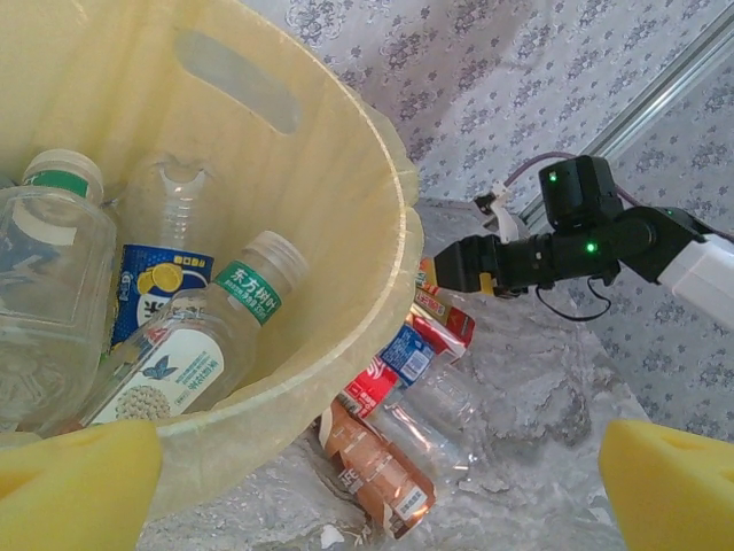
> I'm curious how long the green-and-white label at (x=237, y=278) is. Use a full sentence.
The longest visible dimension of the green-and-white label at (x=237, y=278) is 3.7 centimeters.
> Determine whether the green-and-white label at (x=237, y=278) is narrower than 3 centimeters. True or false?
True
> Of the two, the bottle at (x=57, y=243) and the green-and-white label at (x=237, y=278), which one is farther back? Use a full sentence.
Between the bottle at (x=57, y=243) and the green-and-white label at (x=237, y=278), the object deeper in the scene is the green-and-white label.
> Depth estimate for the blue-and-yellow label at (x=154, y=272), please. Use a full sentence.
Measured from the camera, the blue-and-yellow label at (x=154, y=272) is 27.6 centimeters away.
